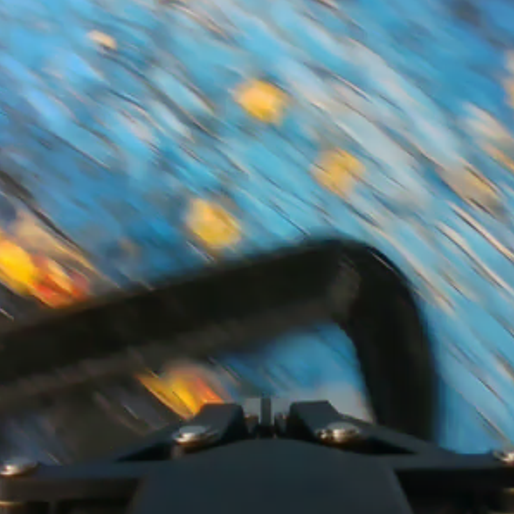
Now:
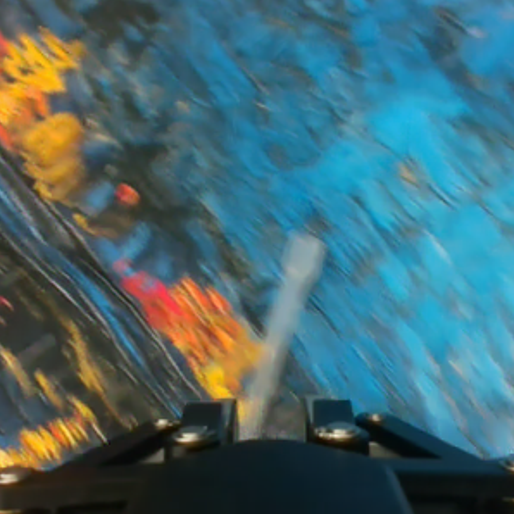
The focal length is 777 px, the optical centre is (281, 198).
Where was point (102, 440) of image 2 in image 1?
out of view
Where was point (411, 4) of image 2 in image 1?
out of view
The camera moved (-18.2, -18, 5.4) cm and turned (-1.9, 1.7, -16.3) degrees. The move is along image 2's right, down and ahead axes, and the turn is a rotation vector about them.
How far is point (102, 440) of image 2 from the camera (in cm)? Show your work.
Same point in image 1: out of view, so can't triangulate
Estimated depth ≈ 36.4 cm
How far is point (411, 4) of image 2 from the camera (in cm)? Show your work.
Same point in image 1: out of view, so can't triangulate
Estimated depth ≈ 33.1 cm
